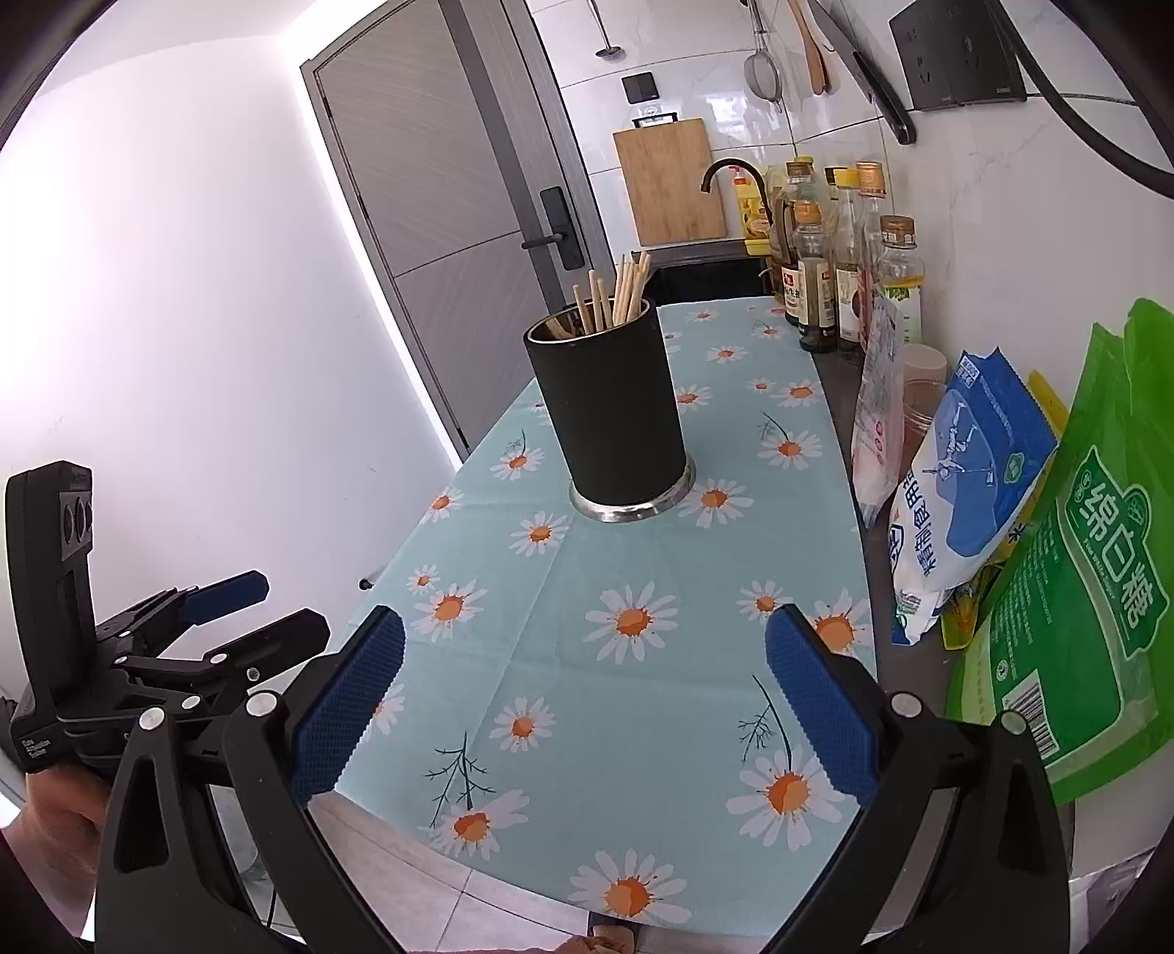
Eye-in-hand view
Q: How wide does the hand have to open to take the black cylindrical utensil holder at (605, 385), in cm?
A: 10.0
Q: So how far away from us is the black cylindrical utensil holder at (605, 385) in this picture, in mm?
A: 318
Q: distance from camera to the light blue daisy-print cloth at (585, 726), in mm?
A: 247
